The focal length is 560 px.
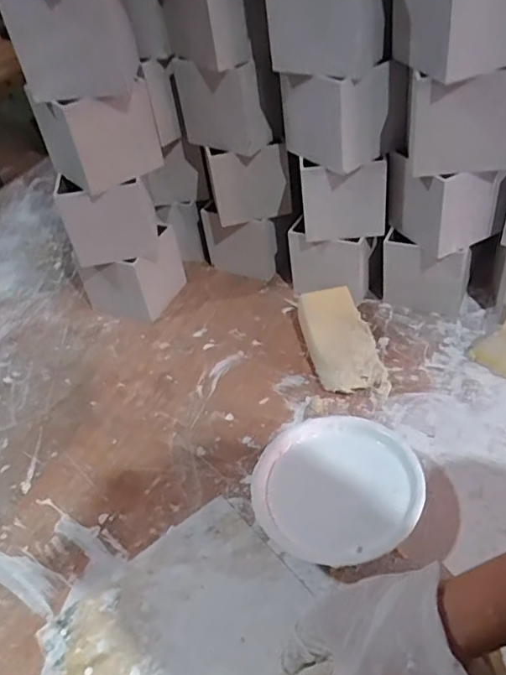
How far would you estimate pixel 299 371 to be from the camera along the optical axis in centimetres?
76.0

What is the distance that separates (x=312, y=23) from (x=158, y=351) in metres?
0.458

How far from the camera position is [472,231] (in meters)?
0.715

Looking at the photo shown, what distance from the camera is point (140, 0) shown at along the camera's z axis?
735 mm

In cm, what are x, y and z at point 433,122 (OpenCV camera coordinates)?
(20.0, -23.6, 62.6)

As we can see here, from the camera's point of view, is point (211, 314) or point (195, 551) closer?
point (195, 551)

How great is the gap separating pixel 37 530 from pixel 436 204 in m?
0.616

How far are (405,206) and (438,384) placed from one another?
0.236 meters

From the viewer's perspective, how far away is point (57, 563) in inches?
23.70

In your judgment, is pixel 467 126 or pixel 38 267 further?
pixel 38 267

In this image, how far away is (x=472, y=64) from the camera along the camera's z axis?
0.843 metres

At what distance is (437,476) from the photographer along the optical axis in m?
0.603

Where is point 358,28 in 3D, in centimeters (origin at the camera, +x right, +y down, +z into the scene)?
(11.7, -33.6, 63.3)

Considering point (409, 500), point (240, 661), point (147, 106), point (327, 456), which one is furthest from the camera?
point (147, 106)

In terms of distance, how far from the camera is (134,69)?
736 mm

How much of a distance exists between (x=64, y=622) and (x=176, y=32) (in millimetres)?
707

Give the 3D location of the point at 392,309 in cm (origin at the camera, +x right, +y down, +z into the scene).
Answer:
(20.8, -4.0, 82.4)

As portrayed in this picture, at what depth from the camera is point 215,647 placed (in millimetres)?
504

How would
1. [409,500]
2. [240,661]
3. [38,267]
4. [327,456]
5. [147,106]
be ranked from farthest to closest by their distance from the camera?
1. [38,267]
2. [147,106]
3. [327,456]
4. [409,500]
5. [240,661]

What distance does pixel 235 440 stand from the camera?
692mm

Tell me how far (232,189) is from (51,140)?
0.247 m

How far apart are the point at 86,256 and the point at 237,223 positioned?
226 mm

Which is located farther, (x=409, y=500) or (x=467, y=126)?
(x=467, y=126)
